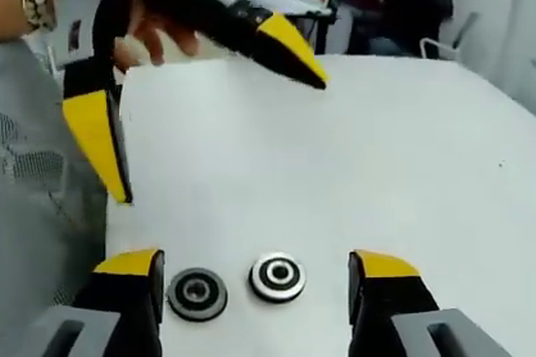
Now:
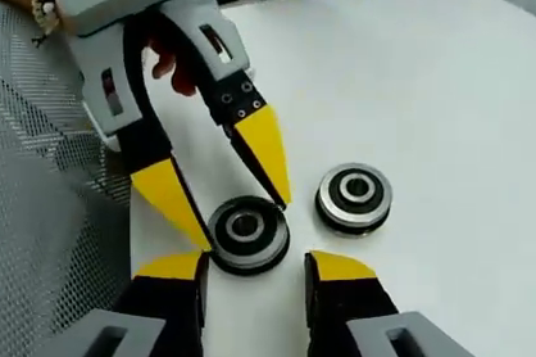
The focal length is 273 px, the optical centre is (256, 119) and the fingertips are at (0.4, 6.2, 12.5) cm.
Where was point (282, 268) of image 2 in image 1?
[221, 320]
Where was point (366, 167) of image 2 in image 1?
[289, 256]
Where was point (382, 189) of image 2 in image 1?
[300, 275]
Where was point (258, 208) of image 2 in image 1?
[206, 279]
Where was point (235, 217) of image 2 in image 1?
[189, 283]
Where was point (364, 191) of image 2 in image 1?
[285, 275]
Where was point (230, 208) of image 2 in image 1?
[187, 275]
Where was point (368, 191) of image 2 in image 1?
[288, 276]
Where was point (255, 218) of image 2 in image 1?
[204, 286]
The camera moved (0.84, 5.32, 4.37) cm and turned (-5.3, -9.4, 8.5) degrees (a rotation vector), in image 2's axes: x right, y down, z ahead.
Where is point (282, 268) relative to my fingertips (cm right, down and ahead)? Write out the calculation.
Same point in image 1: (221, 320)
Lens distortion: too large to triangulate
Estimated depth: about 12.7 cm
Right of the camera: about 1.3 cm
Down from the camera: about 7.8 cm
Offset = (right, down, depth) - fingertips = (1.3, 7.8, 12.7) - (0.4, 6.2, 12.5) = (0.9, 1.6, 0.2) cm
Would closing now pinch that exact spot? maybe
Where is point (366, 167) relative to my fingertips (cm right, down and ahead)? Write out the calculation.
Same point in image 1: (289, 256)
Lens distortion: too large to triangulate
Estimated depth: about 14.7 cm
Right of the camera: about 6.3 cm
Down from the camera: about 2.8 cm
Offset = (right, down, depth) - fingertips = (6.3, 2.8, 14.7) - (0.4, 6.2, 12.5) = (5.9, -3.4, 2.2) cm
Would closing now pinch that exact spot? no
